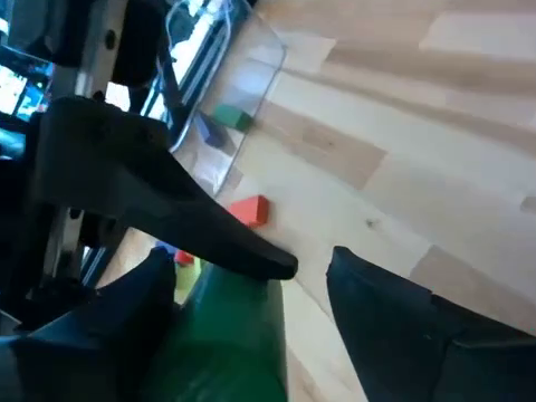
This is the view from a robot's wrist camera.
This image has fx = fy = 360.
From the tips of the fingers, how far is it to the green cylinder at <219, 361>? Close to 0.036 m.
